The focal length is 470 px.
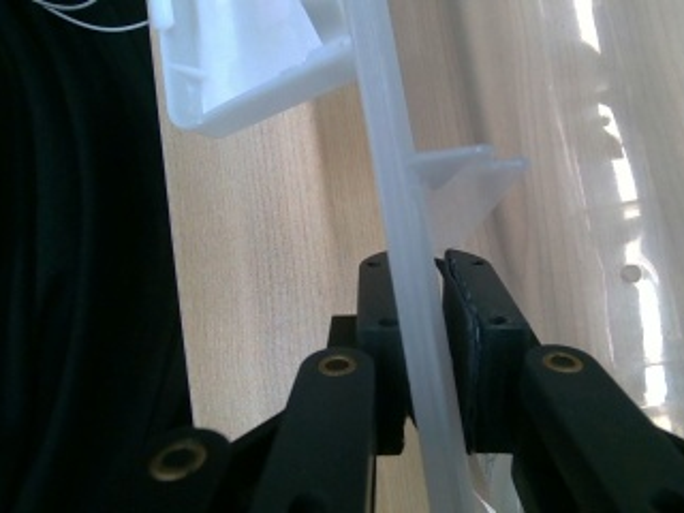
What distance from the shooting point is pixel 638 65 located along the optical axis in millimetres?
157

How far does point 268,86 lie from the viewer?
0.091 metres

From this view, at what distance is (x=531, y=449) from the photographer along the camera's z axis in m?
0.066

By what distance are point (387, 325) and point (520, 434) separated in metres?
0.027

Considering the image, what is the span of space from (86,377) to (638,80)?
0.790ft

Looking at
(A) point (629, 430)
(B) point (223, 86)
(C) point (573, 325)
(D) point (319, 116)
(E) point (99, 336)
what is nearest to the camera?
(A) point (629, 430)

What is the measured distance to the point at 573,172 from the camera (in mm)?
156

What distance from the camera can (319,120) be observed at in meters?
0.172

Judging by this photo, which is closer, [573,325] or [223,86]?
[223,86]

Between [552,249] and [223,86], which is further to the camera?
[552,249]

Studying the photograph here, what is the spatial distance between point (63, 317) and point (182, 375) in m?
0.061

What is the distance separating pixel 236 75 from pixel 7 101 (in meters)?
0.167

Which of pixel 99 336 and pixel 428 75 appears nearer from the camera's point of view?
pixel 428 75

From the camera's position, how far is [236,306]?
0.556 ft

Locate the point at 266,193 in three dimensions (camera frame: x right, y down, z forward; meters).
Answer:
(-0.027, -0.023, 0.172)

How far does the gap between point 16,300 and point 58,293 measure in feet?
0.045

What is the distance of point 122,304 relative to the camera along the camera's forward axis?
0.697 ft

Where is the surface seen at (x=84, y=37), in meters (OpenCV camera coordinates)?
(-0.139, -0.119, 0.263)

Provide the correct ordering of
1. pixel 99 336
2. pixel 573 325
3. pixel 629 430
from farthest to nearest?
pixel 99 336 → pixel 573 325 → pixel 629 430

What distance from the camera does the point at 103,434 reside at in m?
0.205

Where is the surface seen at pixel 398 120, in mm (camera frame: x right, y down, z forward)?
(8, -19, 66)

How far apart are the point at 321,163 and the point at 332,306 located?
0.171 ft

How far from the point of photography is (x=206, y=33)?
0.107 m
